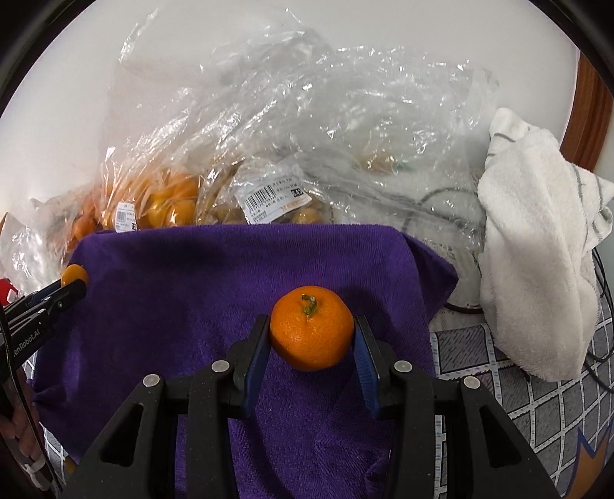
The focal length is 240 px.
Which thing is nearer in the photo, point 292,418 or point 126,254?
point 292,418

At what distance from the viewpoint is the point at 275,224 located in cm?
15.3

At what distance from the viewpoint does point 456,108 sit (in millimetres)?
155

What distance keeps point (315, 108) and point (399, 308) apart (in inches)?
6.67

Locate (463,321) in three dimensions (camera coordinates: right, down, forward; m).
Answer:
(0.104, 0.041, 0.134)

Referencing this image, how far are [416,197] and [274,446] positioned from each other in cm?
21.9

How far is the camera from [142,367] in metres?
0.130

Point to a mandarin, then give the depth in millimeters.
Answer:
(311,325), 100 millimeters

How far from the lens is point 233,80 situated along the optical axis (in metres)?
0.171

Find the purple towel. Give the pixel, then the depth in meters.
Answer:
(191, 291), 0.164 meters

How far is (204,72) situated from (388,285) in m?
0.253

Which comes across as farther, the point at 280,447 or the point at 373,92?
the point at 373,92

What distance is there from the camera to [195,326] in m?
0.148

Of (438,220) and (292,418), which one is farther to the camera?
(438,220)

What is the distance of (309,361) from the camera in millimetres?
98

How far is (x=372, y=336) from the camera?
95 millimetres

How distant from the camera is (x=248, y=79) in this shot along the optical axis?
0.171 m

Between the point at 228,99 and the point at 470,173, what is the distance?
253 millimetres

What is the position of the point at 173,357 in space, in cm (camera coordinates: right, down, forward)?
(-9.6, 6.7, 13.5)
